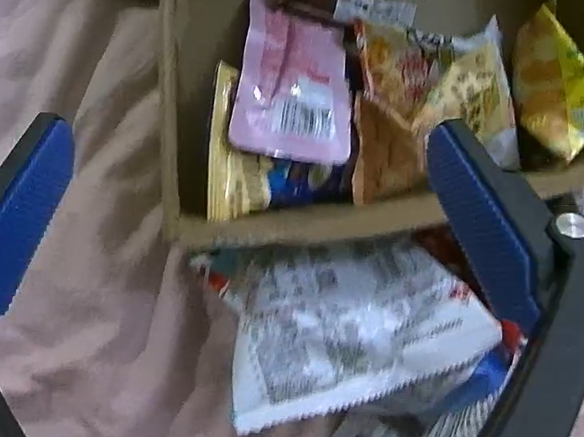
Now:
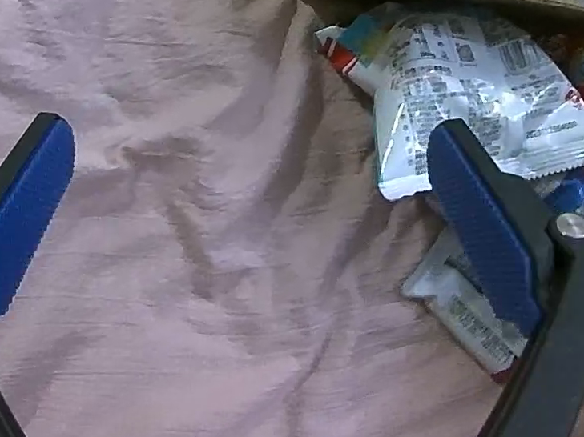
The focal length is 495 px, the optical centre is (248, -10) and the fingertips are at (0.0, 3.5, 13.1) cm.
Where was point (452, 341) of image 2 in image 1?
out of view
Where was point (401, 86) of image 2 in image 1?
[251, 330]
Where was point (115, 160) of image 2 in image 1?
[29, 382]
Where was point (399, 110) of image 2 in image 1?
[249, 353]
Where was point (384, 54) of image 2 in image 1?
[244, 290]
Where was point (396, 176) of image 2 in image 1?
[251, 409]
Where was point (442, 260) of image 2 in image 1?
out of view
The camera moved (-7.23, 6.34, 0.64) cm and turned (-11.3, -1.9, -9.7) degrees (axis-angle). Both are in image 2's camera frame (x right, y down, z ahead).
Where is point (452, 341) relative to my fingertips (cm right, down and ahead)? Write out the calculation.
In image 1: out of view, so can't triangulate
Depth ~ 17.5 cm
Right of the camera ~ 9.6 cm
Down from the camera ~ 16.6 cm
Offset = (right, down, depth) - fingertips = (9.6, 16.6, 17.5) - (0.0, 3.5, 13.1) = (9.6, 13.1, 4.4) cm
Between the fingers? no
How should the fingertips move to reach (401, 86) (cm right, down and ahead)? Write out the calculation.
In image 1: (251, 330)
Lens distortion: too large to triangulate
Depth ~ 18.2 cm
Right of the camera ~ 5.9 cm
Down from the camera ~ 3.7 cm
Offset = (right, down, depth) - fingertips = (5.9, 3.7, 18.2) - (0.0, 3.5, 13.1) = (5.9, 0.2, 5.1) cm
Between the fingers? no
